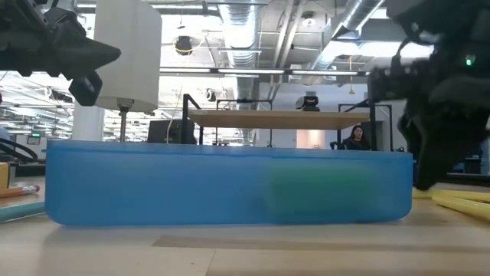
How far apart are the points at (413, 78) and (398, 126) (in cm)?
10.1
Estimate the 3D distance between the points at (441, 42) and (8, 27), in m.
0.583
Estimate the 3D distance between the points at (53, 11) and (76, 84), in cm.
11.4
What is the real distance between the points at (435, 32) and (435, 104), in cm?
7.4
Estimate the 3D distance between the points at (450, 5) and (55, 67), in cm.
49.6
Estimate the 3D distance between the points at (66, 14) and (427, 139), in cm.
51.7
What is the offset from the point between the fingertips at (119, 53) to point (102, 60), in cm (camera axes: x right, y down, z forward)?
-2.1, 1.2, -0.6
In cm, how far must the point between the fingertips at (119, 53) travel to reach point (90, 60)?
4.2
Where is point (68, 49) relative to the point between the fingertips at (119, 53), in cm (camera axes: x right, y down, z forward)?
-5.5, 0.5, -3.1
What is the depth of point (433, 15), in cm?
23.5
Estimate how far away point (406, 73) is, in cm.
25.6
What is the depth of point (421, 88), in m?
0.261
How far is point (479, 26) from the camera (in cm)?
24.7
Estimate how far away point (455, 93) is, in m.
0.196
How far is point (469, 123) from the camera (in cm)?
21.7
